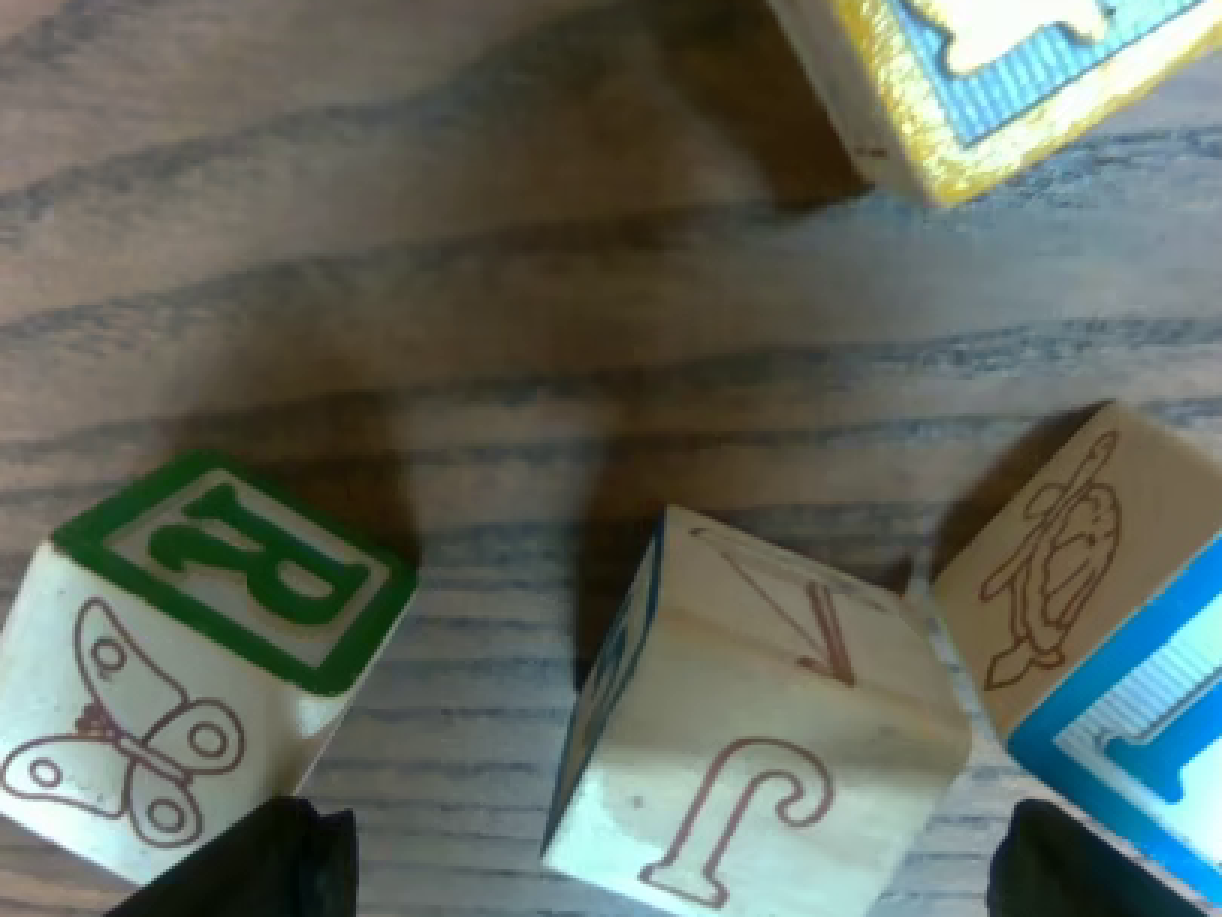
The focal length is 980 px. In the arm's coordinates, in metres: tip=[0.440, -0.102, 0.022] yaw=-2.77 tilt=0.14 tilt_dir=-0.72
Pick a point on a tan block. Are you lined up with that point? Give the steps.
Tan block: pixel (770, 731)
Where the gripper would land: (626, 858)
Offset right in the image ~ 0.013 m
Offset up in the image ~ 0.017 m
Image right, in the arm's axes = (cos(yaw), sin(yaw)) = (cos(-2.77), sin(-2.77)) = (-0.932, -0.363)
Image up, in the arm's axes = (-sin(yaw), cos(yaw)) = (0.363, -0.932)
Move = offset right * image right + offset up * image up = 0.013 * (-0.932, -0.363) + 0.017 * (0.363, -0.932) = (-0.006, -0.021) m
Goal = tip + move = (0.440, -0.102) + (-0.006, -0.021) = (0.434, -0.123) m
Length of the move = sqrt((-0.006)**2 + (-0.021)**2) = 0.022 m
Lined up (within 0.02 m)? 0.022 >= 0.02, so no
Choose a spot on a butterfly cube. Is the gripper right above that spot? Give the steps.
Butterfly cube: pixel (206, 610)
Where the gripper would land: (626, 858)
Offset right in the image ~ -0.039 m
Offset up in the image ~ 0.025 m
Image right, in the arm's axes = (cos(yaw), sin(yaw)) = (cos(-2.77), sin(-2.77)) = (-0.932, -0.363)
Image up, in the arm's axes = (-sin(yaw), cos(yaw)) = (0.363, -0.932)
Move = offset right * image right + offset up * image up = -0.039 * (-0.932, -0.363) + 0.025 * (0.363, -0.932) = (0.045, -0.009) m
Goal = tip + move = (0.440, -0.102) + (0.045, -0.009) = (0.485, -0.111) m
Length of the move = sqrt(0.045**2 + (-0.009)**2) = 0.046 m
Lined up (within 0.02 m)? 0.046 >= 0.02, so no
